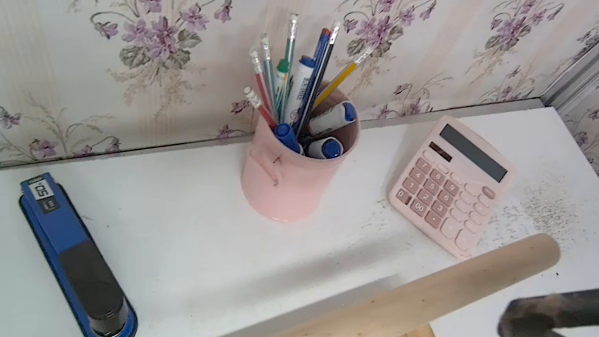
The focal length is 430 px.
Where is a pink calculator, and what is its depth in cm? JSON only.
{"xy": [457, 175], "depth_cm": 53.8}
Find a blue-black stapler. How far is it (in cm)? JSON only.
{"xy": [90, 288], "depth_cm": 31.8}
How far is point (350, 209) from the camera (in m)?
0.495
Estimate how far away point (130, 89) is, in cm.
40.0
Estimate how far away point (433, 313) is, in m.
0.182
